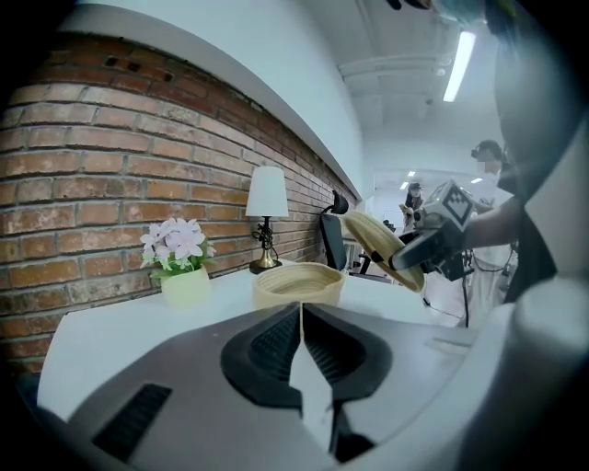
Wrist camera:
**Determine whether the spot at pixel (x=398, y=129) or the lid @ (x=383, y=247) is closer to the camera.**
Comparing the spot at pixel (x=398, y=129) with the lid @ (x=383, y=247), the nearer to the camera is the lid @ (x=383, y=247).

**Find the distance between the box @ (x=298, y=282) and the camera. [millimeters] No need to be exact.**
The camera is separated from the box @ (x=298, y=282) by 365mm.

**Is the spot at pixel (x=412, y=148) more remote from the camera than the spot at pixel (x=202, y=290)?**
yes

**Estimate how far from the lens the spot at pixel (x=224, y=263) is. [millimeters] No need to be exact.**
The image puts the spot at pixel (x=224, y=263) at a depth of 467mm.

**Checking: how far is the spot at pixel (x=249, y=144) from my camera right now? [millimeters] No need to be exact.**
In this image, the depth of the spot at pixel (x=249, y=144) is roughly 499mm.

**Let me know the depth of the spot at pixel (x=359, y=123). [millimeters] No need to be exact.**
From the lens, the spot at pixel (x=359, y=123) is about 2184mm away.

